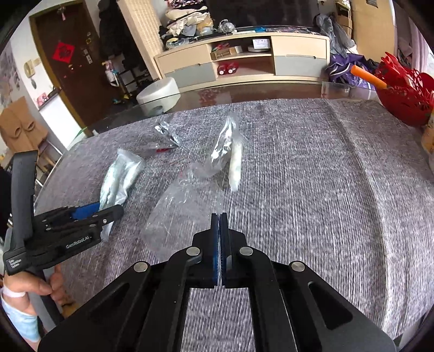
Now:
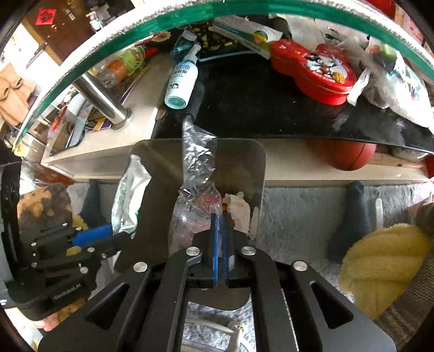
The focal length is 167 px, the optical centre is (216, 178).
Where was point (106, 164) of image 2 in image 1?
hidden
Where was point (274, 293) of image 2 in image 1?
on the gripper
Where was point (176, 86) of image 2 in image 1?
hidden
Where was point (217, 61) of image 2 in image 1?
hidden
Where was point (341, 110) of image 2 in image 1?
hidden
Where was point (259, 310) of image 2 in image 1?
on the gripper
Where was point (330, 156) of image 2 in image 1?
hidden
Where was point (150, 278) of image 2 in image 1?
on the gripper
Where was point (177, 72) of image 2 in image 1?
hidden
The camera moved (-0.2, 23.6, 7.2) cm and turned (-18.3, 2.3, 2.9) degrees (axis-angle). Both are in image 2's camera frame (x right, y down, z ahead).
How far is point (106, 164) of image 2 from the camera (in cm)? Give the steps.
Match in image 1: hidden, so can't triangulate
Estimated depth ≈ 34.1 cm
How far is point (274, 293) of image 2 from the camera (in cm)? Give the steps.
Match in image 1: it moves with the camera, so can't triangulate
Estimated depth ≈ 4.8 cm
